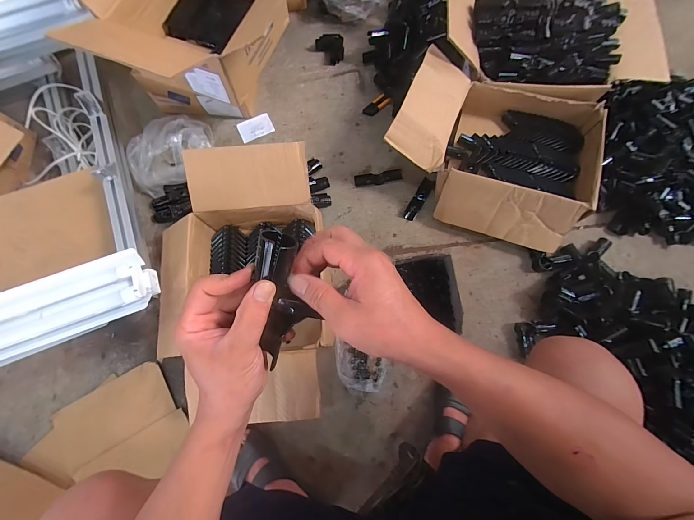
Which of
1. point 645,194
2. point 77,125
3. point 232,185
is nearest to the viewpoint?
point 232,185

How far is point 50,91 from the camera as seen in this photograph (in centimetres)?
89.9

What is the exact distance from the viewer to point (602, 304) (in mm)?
681

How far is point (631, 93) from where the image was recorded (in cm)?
87.5

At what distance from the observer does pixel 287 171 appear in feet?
2.234

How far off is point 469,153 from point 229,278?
728mm

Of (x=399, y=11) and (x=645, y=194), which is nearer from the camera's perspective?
(x=645, y=194)

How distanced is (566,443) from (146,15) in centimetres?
110.8

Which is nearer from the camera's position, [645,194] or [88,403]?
[88,403]

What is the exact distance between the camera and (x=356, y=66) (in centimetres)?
96.1

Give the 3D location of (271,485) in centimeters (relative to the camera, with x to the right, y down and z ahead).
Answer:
(-14.7, 44.0, 59.9)

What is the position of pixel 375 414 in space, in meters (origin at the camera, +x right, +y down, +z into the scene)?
(0.064, 0.352, 0.700)

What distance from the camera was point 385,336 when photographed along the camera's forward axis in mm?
246

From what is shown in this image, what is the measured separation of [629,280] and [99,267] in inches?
45.02

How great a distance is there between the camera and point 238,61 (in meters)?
0.687

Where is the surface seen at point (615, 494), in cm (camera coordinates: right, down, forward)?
(20.3, 17.8, 23.4)

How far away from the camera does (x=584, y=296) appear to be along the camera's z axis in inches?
29.67

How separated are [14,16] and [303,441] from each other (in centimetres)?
125.9

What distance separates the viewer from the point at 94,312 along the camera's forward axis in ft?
1.930

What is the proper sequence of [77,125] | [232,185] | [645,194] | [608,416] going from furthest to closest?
[77,125]
[645,194]
[232,185]
[608,416]

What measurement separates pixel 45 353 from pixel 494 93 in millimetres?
1276

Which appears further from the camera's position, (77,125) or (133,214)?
(77,125)

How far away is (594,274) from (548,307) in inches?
5.27
